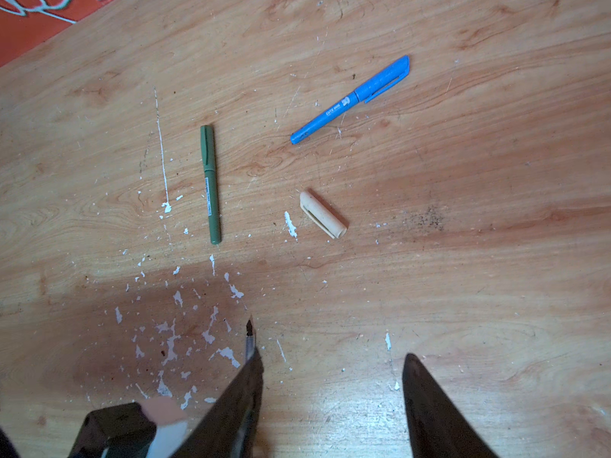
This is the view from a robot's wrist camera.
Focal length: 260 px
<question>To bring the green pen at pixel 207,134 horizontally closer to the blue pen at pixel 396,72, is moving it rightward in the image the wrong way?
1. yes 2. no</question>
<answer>2</answer>
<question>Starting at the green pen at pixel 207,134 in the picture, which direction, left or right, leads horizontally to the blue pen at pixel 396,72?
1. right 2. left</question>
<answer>1</answer>
